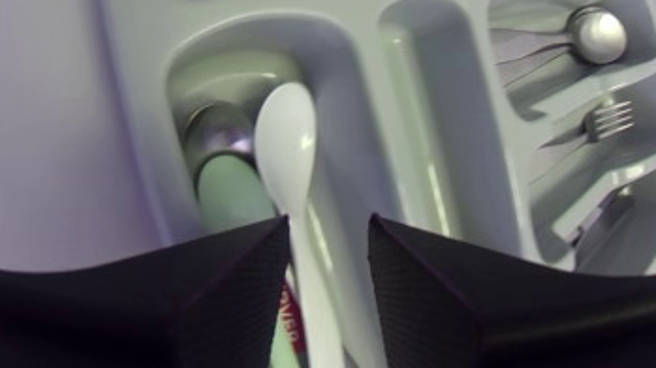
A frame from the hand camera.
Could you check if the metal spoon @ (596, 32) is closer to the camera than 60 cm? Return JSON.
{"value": true}
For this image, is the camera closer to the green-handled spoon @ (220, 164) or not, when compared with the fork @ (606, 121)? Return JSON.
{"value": true}
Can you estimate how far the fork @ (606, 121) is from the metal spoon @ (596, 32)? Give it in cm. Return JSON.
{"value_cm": 6.8}
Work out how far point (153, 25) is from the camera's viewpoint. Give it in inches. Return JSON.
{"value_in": 3.9}
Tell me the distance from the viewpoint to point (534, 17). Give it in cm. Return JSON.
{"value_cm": 23.1}
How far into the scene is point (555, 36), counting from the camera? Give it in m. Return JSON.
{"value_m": 0.240}
